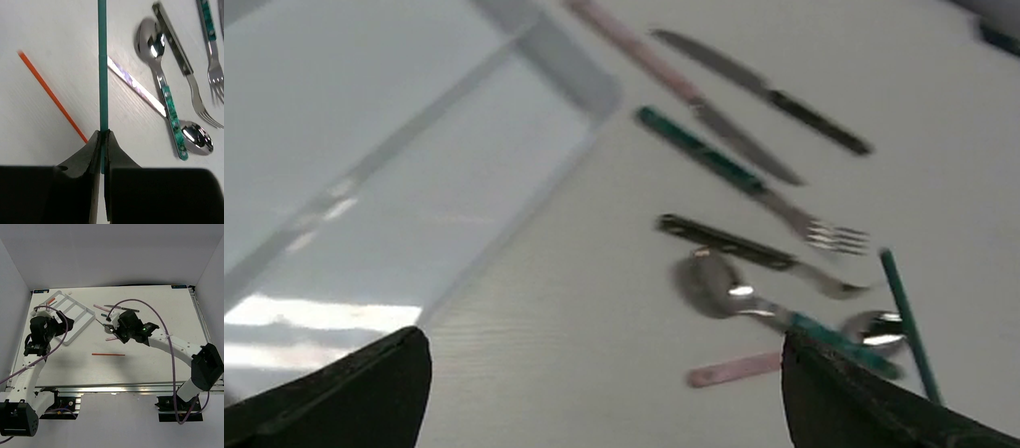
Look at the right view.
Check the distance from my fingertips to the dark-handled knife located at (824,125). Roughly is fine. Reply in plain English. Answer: Around 43 cm, I'd say.
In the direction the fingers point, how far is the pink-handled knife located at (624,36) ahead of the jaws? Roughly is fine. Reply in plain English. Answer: 33 cm from the fingertips.
